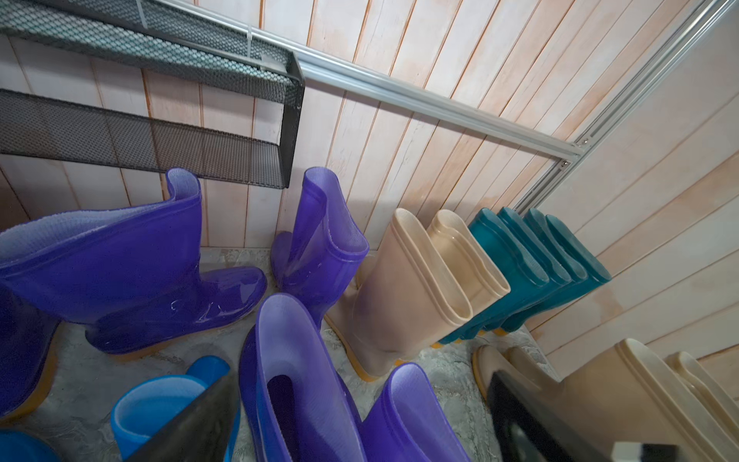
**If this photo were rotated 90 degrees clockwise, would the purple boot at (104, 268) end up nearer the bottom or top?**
Top

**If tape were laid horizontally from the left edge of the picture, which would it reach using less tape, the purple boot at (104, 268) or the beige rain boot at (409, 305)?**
The purple boot

